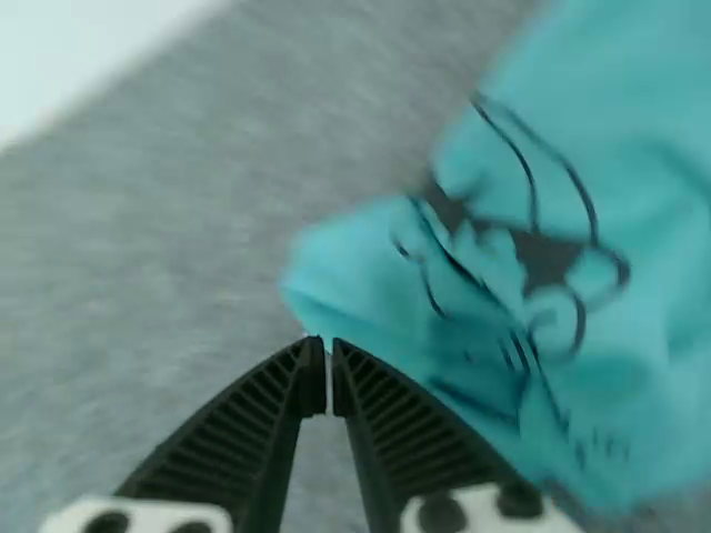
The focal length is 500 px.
(1) please estimate depth for the spot at (254,379)
A rough figure will do.
Solution: 4 inches
(2) Could you check which is nearer to the camera, the spot at (170,354) or the spot at (207,126)?
Solution: the spot at (170,354)
(3) Depth-wise, which is further back, the spot at (273,290) or the spot at (161,193)?
Solution: the spot at (161,193)
(4) How much distance lies between the spot at (161,193) and the spot at (221,102), point to point? A rough figure will do.
Solution: 3 inches
(5) Is the spot at (461,440) or is the spot at (221,102) the farther one from the camera?
Solution: the spot at (221,102)
